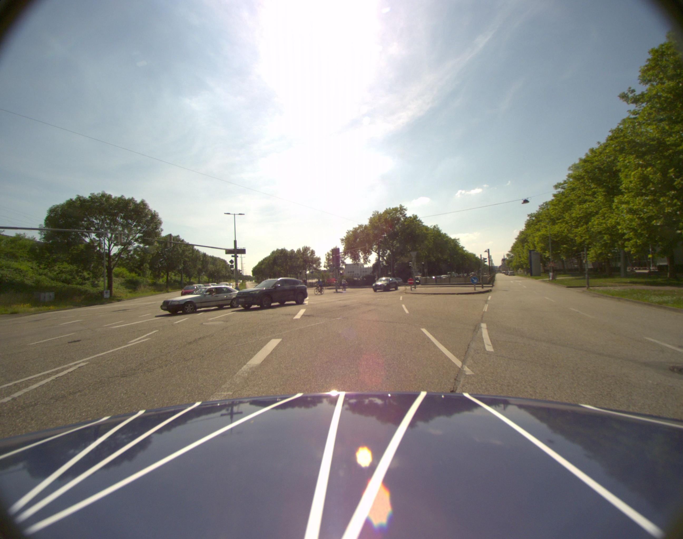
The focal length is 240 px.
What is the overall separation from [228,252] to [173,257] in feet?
104

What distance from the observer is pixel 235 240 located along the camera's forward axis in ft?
87.2

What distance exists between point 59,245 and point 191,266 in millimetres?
42198

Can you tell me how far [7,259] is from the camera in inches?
1115

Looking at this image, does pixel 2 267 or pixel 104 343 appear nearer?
pixel 104 343

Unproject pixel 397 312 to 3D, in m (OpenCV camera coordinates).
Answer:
(2.44, 1.79, 10.75)

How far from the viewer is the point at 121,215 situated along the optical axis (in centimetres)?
3276

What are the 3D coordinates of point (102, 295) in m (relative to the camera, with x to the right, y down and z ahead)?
(-27.15, 2.62, 27.10)

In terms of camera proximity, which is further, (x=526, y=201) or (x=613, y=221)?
(x=526, y=201)

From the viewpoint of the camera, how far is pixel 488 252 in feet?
173

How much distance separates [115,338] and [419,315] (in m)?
10.2

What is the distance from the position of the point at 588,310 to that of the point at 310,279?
52.1 meters

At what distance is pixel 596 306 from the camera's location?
1217 cm

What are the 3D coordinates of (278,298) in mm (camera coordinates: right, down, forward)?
(-3630, 1448, 13443)

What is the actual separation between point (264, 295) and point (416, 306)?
7966 millimetres

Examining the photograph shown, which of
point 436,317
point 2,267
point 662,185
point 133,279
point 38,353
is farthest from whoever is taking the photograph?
point 133,279

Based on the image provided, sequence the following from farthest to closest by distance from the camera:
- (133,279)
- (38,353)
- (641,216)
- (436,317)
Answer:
(133,279), (641,216), (436,317), (38,353)

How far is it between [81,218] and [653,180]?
48.0 meters

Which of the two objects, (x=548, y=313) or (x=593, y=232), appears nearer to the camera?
(x=548, y=313)

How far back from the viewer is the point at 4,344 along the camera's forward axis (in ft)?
25.2

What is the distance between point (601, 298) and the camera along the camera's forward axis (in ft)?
50.7

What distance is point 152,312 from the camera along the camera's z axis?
15389mm

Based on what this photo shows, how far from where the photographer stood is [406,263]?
6433 centimetres
